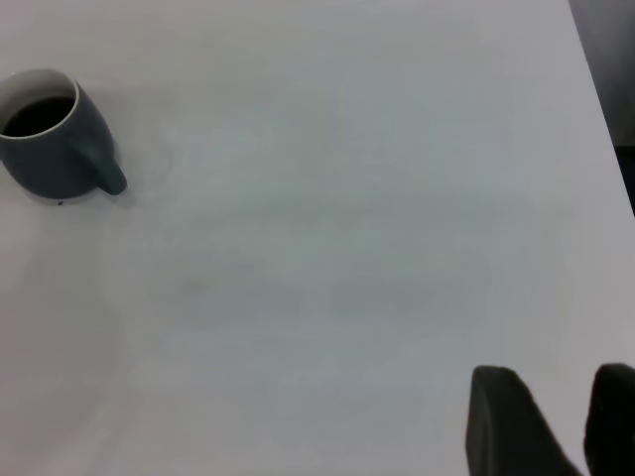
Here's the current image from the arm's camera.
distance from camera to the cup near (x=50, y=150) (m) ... 0.501
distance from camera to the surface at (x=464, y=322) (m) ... 0.503
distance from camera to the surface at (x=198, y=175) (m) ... 0.572
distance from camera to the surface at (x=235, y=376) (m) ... 0.477
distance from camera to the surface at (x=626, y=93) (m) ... 1.173
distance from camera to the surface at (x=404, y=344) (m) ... 0.492
